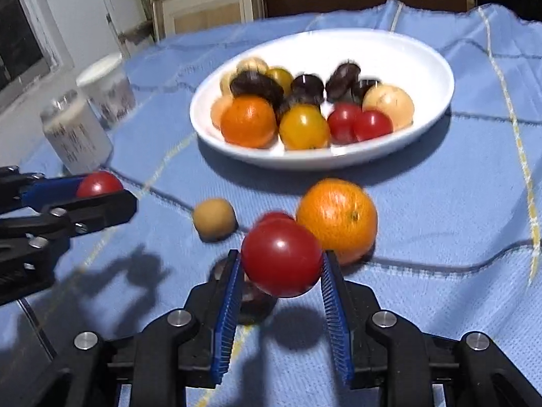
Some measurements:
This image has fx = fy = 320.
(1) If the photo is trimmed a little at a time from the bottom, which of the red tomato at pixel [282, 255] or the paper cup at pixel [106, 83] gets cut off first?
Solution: the red tomato
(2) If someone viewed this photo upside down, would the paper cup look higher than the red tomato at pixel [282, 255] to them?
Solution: no
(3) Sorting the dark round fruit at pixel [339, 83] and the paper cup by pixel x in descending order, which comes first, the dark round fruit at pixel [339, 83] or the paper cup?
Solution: the dark round fruit
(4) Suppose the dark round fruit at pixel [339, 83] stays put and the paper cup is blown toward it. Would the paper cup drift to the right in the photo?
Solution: yes
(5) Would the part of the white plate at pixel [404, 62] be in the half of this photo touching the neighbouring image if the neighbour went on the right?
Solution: yes
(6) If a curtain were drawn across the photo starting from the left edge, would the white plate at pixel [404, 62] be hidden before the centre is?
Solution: no
